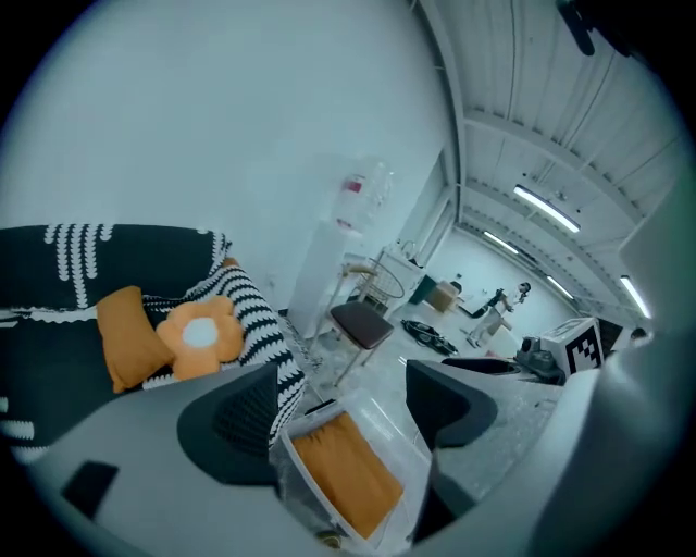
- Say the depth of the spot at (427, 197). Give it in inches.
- 105.1 in
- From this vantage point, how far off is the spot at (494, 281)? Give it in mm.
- 4355 mm
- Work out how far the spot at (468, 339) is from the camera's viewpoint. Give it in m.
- 2.817 m
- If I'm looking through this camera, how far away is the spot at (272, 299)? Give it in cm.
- 111.8 cm
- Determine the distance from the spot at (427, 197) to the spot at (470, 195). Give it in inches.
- 72.9 in
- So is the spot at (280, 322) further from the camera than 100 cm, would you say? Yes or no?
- No
